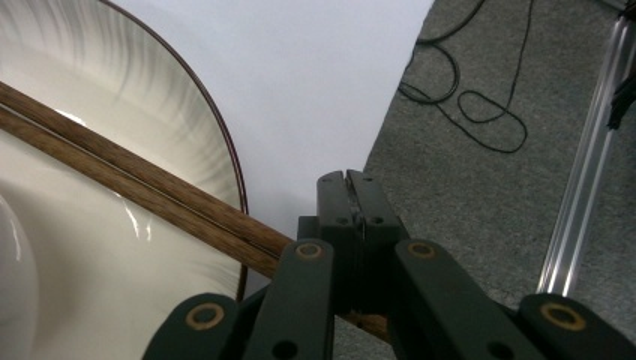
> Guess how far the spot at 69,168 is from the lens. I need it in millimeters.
The depth is 128 millimeters.
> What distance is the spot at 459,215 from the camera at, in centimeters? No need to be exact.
Its depth is about 83 centimeters.
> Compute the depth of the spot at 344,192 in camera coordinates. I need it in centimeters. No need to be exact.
Somewhere near 9 centimeters.
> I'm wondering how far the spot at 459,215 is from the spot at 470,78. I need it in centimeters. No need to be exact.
I get 37 centimeters.
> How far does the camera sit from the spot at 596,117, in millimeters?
912 millimeters.
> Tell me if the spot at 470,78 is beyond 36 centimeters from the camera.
Yep.
